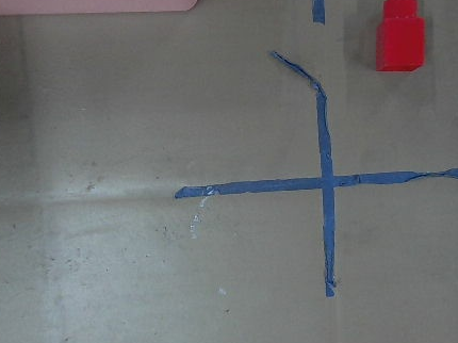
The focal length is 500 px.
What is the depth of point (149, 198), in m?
0.43
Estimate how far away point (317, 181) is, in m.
0.43
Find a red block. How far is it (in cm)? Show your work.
Location: (399, 47)
Edges: (377, 32), (424, 32)
Span in the image = 424 - 377 = 47 px
Actual span ≈ 3.6 cm
Depth = focal length * actual span / span in the image = 500 * 3.6 / 47 = 38.3 cm
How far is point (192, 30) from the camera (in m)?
0.42
